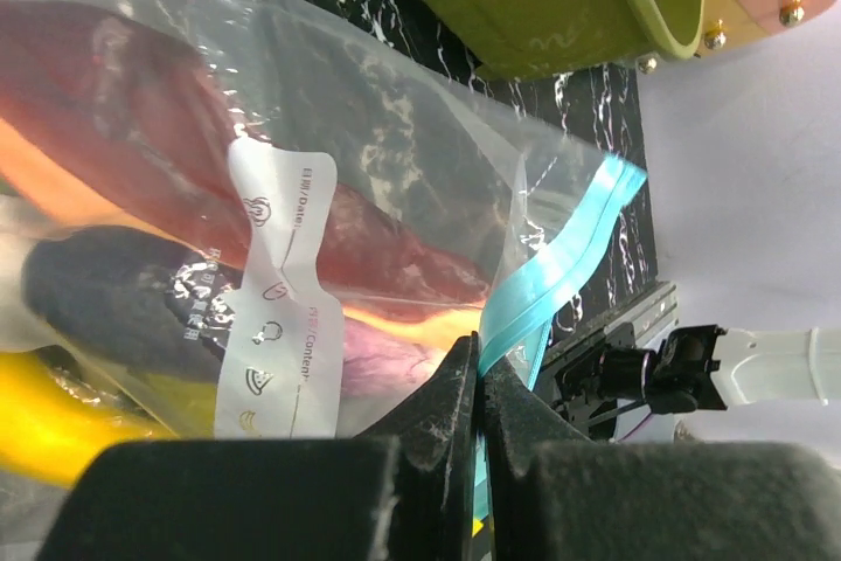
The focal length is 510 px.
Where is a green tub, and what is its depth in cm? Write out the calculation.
Pixel: (534, 40)
Endpoints: (463, 39), (699, 39)
Apparent size = 699 − 463 = 236 px
Actual size ≈ 17.4 cm
Depth = focal length × actual size ÷ apparent size = 510 × 17.4 ÷ 236 = 37.6 cm
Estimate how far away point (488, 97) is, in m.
0.438
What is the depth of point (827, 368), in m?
0.433
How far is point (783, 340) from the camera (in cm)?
46.9
